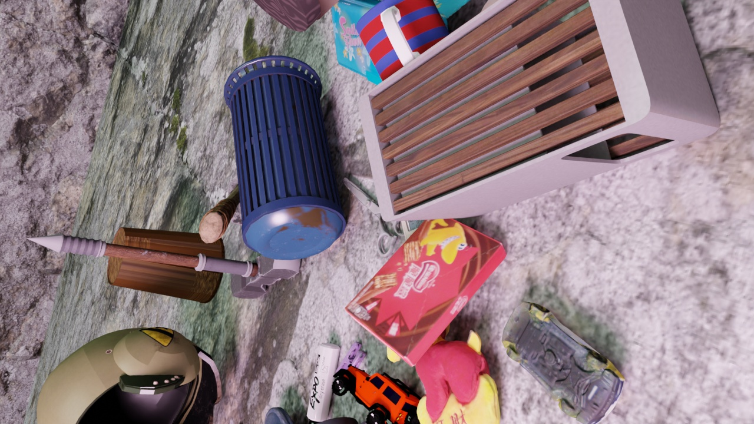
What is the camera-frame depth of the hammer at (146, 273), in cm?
71.3
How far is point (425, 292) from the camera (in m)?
0.486
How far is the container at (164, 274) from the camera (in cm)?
97.5
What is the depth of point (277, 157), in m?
0.651
